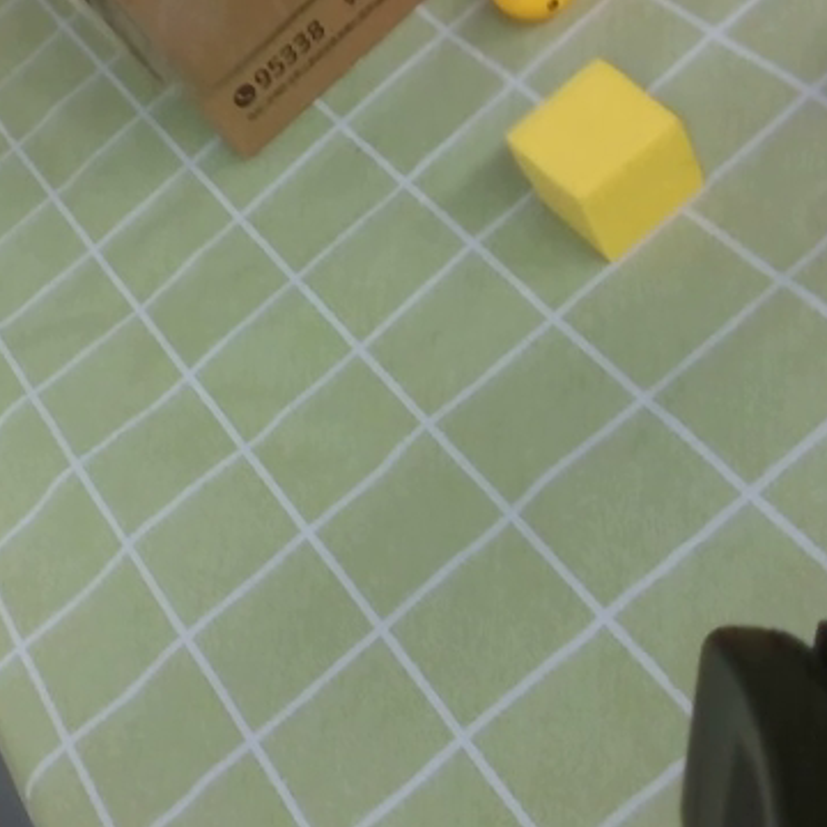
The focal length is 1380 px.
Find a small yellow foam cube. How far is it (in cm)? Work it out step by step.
Location: (603, 152)
Edge pixels: (554, 92), (660, 219)
Apparent size = √((660 - 554)² + (219 - 92)²) = 165 px
Physical size ≈ 4.9 cm
Depth = focal length · physical size / apparent size = 1380 · 4.9 / 165 = 41.0 cm
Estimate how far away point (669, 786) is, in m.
0.34
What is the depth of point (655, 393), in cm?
38.9
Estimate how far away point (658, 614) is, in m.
0.36
